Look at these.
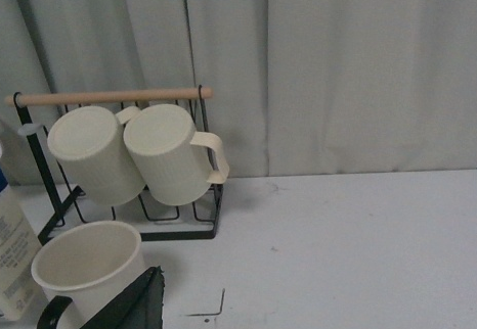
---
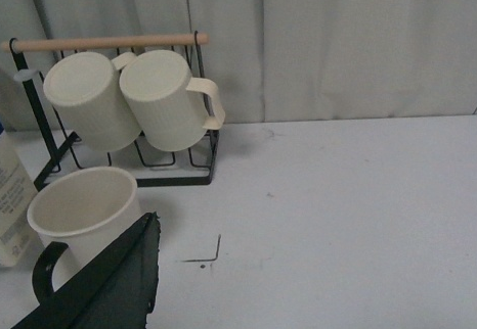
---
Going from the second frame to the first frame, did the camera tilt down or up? up
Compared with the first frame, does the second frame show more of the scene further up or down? down
